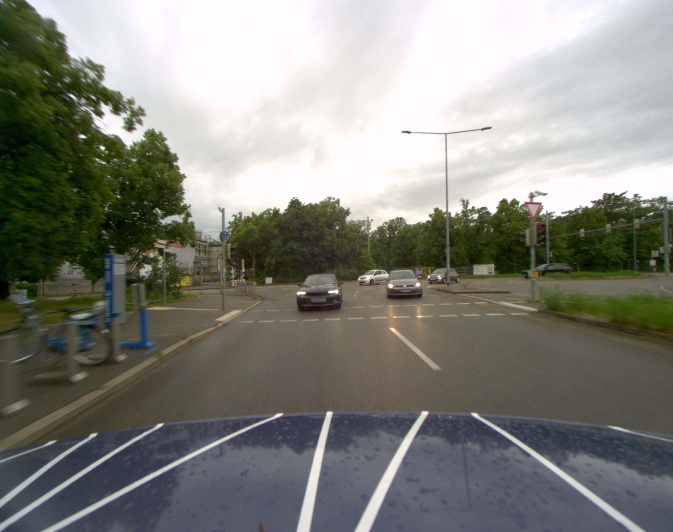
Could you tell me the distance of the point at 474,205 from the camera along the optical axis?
155 ft

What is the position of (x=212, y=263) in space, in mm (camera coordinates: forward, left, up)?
(77585, 34737, 533)

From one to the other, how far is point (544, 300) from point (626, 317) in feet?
7.83

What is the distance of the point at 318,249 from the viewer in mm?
46624

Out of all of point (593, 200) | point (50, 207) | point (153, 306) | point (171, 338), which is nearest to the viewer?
point (171, 338)

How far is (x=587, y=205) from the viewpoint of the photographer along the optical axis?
48566 millimetres

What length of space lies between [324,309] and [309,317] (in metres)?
0.66

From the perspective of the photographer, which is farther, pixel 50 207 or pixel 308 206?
pixel 308 206

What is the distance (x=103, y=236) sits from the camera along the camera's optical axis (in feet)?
49.3

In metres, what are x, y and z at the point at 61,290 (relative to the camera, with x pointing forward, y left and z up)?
(46.97, 47.07, -4.28)

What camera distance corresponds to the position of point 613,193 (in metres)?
51.1

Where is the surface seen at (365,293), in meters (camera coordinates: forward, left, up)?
(19.90, -1.99, -1.92)

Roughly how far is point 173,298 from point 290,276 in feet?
114

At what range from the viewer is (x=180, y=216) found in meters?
17.5

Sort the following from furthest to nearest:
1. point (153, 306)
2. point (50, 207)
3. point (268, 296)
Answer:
point (268, 296) > point (153, 306) > point (50, 207)

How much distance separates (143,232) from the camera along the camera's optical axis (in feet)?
51.1

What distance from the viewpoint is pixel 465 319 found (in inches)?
341

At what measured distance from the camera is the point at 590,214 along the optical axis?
158 ft

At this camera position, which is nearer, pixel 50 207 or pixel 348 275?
pixel 50 207

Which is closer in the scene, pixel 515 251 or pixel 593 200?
pixel 515 251

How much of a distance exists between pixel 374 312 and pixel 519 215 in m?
45.6

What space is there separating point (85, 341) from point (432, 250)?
5004cm

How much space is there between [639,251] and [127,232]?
70.4 m
